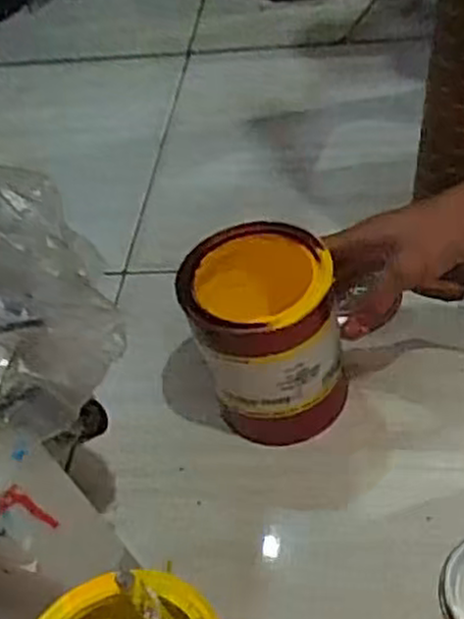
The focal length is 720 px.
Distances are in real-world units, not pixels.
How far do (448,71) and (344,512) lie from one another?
1.063 ft

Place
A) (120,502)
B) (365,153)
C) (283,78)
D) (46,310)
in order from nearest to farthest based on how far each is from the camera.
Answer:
(46,310)
(120,502)
(365,153)
(283,78)

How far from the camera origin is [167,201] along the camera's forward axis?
82.7 centimetres

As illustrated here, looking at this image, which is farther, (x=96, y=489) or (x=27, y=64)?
(x=27, y=64)

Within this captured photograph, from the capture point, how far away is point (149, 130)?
93.7cm

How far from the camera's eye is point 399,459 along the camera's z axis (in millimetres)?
546

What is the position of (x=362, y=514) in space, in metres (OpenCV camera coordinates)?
(0.097, 0.153, 0.521)

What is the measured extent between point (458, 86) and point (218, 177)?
35.1 cm

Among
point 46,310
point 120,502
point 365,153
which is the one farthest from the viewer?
point 365,153

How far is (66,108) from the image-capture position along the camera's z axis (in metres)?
0.979

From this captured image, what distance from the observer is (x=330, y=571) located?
19.54 inches

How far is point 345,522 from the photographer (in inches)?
20.45

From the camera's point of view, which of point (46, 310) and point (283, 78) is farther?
point (283, 78)

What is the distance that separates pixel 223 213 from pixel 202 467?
316 millimetres

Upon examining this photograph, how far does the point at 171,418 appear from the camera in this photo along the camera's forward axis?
630mm

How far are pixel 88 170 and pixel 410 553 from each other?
0.601 metres

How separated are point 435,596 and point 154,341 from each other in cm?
36.0

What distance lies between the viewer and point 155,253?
0.778 metres

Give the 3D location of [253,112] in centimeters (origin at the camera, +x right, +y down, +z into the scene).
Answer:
(3.2, -21.9, 91.7)

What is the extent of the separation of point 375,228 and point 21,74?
2.192ft

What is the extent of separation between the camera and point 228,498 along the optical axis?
0.557m

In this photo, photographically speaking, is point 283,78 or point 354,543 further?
point 283,78

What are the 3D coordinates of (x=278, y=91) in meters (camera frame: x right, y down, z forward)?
(0.061, -0.247, 0.933)
